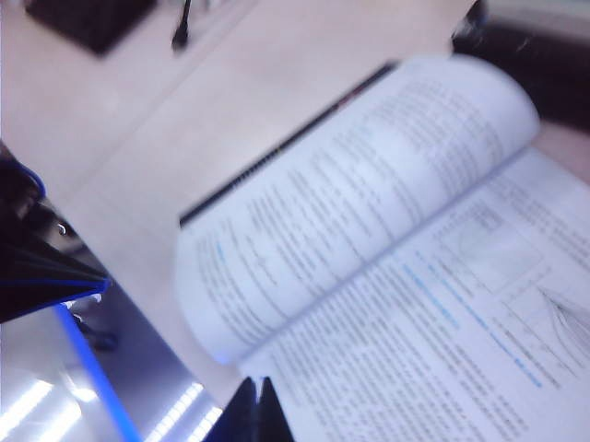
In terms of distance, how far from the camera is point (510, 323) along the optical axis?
24.8 cm

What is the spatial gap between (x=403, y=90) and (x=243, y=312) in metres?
0.197

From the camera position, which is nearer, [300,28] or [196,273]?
[196,273]

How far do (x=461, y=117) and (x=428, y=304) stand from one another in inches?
4.87

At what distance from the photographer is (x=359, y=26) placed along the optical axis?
1.500 ft

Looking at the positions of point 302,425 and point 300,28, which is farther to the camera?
point 300,28

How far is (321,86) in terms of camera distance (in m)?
0.435

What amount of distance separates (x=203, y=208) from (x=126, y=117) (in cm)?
22.3

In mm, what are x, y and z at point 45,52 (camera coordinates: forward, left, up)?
(755, 458, 300)

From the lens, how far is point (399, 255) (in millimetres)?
292

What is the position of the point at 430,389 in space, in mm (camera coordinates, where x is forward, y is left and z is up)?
(248, -77, -100)

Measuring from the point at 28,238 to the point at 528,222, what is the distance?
0.331 meters

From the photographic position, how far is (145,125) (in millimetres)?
523

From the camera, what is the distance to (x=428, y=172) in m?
0.271

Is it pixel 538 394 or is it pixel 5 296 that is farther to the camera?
pixel 5 296

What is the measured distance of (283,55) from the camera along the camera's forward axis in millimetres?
484

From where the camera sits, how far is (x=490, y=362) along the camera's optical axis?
9.55 inches
